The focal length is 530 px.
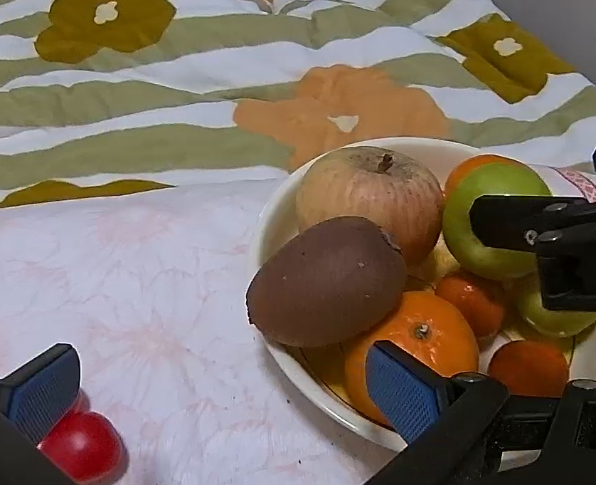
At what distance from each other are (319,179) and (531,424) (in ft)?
0.553

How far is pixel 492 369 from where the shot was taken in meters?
0.218

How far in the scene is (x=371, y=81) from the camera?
0.719 m

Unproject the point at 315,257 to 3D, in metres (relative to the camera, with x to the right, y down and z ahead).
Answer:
(0.007, 0.006, 0.204)

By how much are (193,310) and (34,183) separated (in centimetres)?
44.0

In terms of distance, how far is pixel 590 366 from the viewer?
0.741 ft

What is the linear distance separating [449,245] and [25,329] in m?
0.215

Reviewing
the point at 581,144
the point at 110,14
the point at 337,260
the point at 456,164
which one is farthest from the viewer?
the point at 110,14

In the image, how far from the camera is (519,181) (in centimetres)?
21.5

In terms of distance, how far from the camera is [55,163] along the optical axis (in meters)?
0.611

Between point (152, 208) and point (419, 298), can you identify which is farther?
point (152, 208)

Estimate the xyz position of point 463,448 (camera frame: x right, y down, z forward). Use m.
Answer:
(0.028, 0.033, 0.079)

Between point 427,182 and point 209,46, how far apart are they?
0.587m

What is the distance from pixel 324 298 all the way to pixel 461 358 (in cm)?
6.2

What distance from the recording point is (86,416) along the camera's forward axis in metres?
0.200

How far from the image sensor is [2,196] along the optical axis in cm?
58.4

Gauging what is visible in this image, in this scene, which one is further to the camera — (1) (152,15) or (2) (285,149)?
(1) (152,15)

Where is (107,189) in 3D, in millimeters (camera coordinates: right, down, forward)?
(-217, -60, 576)

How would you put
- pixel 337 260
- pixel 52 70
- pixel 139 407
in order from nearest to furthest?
pixel 337 260 < pixel 139 407 < pixel 52 70

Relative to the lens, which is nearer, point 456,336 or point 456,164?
point 456,336

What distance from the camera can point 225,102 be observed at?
68.6 centimetres

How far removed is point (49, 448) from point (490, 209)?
0.196 metres

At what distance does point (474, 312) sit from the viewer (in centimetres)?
23.3
